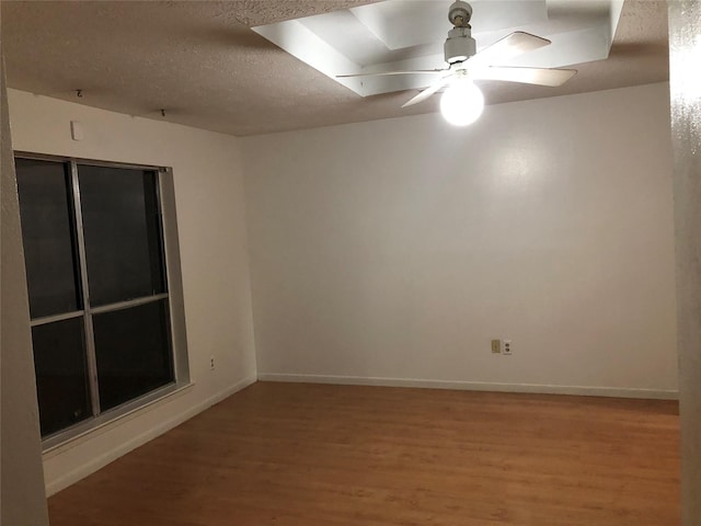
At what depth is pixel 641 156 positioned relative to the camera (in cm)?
424

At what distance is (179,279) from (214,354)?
807 mm

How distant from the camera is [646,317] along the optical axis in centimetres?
431

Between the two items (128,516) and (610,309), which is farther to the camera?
(610,309)

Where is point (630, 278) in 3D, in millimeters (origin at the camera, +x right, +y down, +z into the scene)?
(2213, 126, 4336)

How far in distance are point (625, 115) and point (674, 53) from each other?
3.42 meters

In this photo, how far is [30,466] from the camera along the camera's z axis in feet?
2.93

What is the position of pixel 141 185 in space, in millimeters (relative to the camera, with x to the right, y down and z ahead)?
(-1664, -616, 4371)

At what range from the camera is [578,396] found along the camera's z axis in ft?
14.8

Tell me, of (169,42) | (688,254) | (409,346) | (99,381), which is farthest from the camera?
(409,346)

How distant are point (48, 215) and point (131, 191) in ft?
2.83

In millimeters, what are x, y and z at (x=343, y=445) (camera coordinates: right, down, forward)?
(-49, 1266, 3805)

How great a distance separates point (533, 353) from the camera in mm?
4633

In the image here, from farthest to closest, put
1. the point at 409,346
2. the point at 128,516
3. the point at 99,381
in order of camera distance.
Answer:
1. the point at 409,346
2. the point at 99,381
3. the point at 128,516

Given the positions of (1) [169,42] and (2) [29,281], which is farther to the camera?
(2) [29,281]

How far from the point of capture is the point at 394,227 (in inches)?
195

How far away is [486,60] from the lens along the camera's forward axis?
8.80 feet

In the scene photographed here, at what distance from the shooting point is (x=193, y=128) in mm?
4707

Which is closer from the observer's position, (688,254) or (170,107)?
(688,254)

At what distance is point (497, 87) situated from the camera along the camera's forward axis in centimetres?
389

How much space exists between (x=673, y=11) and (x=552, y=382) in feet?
12.8

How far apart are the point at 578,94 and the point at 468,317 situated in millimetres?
2015

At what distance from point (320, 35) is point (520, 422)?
2993 mm
